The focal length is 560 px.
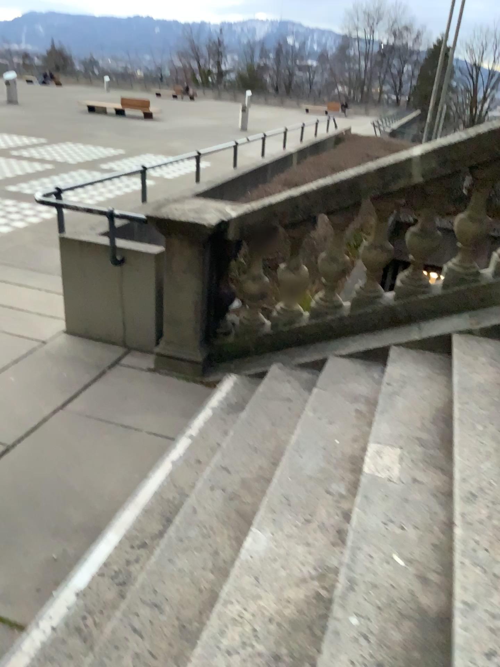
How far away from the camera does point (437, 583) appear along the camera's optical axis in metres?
1.72

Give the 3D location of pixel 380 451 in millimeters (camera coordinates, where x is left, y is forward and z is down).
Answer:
(-551, 2334, 523)

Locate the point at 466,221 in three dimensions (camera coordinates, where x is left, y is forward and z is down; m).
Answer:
(-1.25, 3.19, -0.60)

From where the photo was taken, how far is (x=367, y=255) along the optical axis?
344 cm

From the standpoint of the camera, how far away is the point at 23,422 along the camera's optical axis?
3.26m

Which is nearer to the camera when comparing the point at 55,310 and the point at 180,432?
the point at 180,432

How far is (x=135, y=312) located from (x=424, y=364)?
2096mm

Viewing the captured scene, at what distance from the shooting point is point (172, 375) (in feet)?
12.9

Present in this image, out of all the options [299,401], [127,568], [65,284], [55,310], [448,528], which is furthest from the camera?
[55,310]

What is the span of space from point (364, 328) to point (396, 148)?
1.10m

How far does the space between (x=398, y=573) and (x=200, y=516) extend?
0.87 metres

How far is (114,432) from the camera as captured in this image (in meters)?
3.25

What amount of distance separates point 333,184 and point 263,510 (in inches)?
77.3

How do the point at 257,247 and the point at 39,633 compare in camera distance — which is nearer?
the point at 39,633

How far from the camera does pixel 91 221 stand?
3971mm

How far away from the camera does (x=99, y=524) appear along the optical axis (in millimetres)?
2568

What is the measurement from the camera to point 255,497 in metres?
2.42

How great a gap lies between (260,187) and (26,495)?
7.46 ft

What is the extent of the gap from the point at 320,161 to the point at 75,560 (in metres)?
2.59

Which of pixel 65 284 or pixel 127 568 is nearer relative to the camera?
pixel 127 568

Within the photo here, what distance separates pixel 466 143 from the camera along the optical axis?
3025 mm

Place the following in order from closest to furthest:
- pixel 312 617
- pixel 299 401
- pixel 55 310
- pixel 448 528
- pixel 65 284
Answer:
pixel 312 617, pixel 448 528, pixel 299 401, pixel 65 284, pixel 55 310

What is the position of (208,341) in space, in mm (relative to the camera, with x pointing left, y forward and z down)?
(288, 3938, 107)
